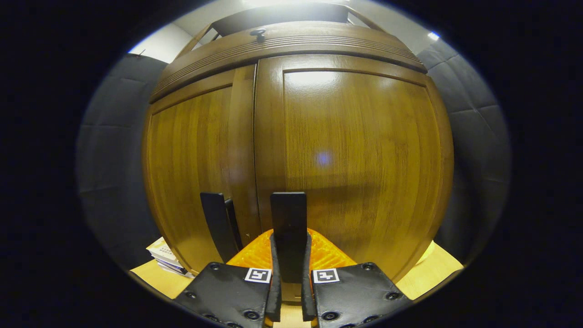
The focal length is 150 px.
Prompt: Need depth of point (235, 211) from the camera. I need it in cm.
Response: 16.2 centimeters.

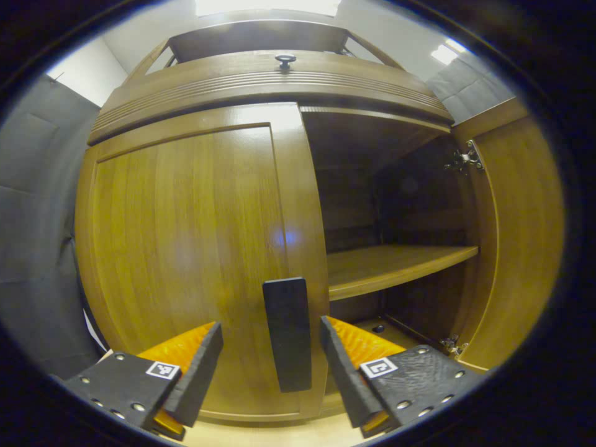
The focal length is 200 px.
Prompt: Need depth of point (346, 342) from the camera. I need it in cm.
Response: 9.6 centimeters.

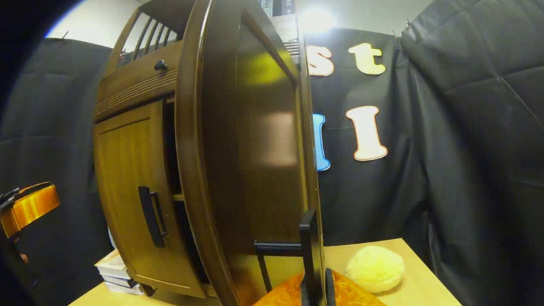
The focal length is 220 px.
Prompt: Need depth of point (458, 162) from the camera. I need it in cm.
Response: 63.3 centimeters.

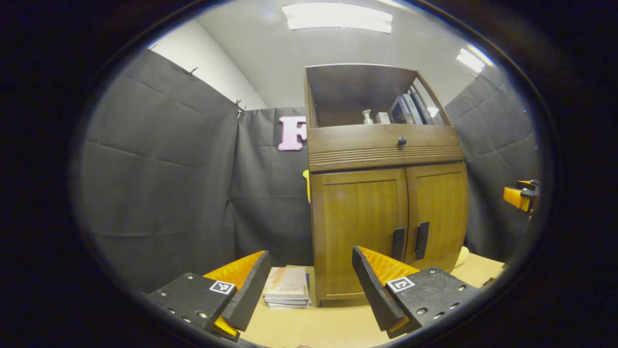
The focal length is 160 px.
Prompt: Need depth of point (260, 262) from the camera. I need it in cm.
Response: 11.9 centimeters.

